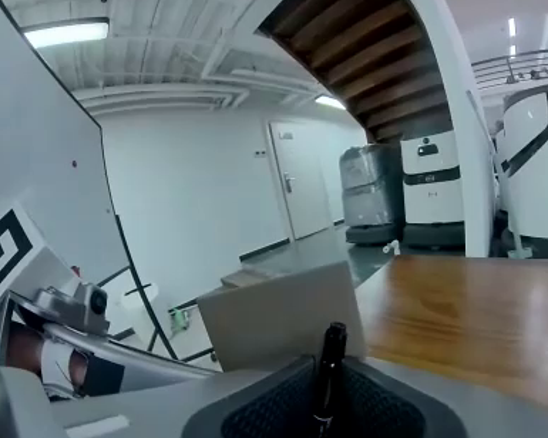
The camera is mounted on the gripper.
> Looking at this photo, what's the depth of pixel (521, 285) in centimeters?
19 cm or so.
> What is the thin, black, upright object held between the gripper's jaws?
It looks like a black marker or pen.
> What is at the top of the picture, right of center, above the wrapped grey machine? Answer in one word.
Stairs
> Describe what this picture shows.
A gripper holds a black pen-like object near a wooden surface in a white-walled room, with a whiteboard on the left and large white machines in the background under a staircase.
